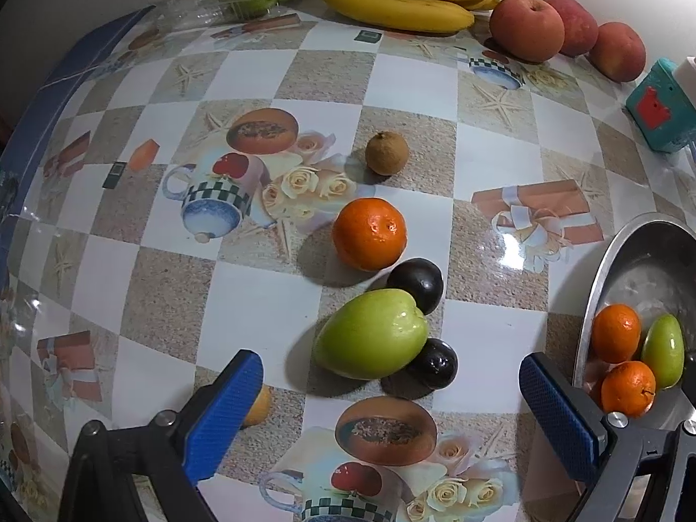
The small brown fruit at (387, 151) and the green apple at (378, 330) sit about 9.6 centimeters from each other.
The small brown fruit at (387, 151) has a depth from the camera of 16.2 centimeters.
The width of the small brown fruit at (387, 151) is 2.6 centimeters.
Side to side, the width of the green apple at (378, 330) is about 3.6 centimeters.
